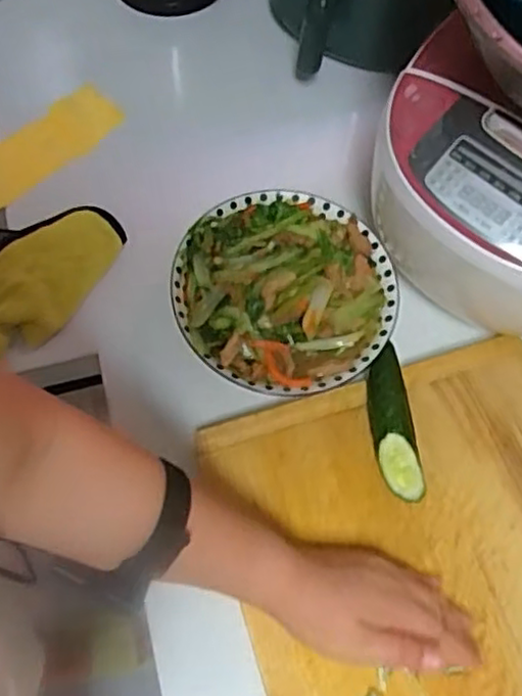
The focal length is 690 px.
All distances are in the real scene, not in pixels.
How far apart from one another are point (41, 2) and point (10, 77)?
108 mm

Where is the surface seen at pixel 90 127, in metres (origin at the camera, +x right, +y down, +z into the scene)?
(-0.186, -0.241, 0.725)

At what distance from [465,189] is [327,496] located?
0.264 meters

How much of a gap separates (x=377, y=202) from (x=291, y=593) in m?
0.344

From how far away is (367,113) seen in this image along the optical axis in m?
0.788

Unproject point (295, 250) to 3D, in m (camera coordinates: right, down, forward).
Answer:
(0.030, -0.086, 0.603)

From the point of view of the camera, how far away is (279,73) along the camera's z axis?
2.600ft

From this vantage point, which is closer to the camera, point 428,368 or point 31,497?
point 31,497

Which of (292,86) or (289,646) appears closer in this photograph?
(289,646)

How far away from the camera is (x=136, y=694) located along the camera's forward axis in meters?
1.225

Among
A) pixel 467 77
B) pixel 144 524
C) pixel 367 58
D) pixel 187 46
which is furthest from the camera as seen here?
pixel 187 46

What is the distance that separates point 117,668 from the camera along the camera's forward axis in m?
1.223

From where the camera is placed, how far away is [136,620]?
4.039 feet

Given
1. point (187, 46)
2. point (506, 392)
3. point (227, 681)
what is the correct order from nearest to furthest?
point (227, 681)
point (506, 392)
point (187, 46)

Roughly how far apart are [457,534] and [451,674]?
98 mm

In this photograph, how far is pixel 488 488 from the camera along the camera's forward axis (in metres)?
0.590

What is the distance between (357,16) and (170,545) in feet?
1.851

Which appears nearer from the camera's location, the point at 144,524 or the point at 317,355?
the point at 144,524

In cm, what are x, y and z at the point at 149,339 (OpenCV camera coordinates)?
(-10.2, -0.8, 62.7)

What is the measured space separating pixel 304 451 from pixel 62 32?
2.223 feet

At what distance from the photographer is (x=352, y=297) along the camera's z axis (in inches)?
24.09

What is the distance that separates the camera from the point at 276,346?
0.582m

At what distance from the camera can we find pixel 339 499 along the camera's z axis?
578mm
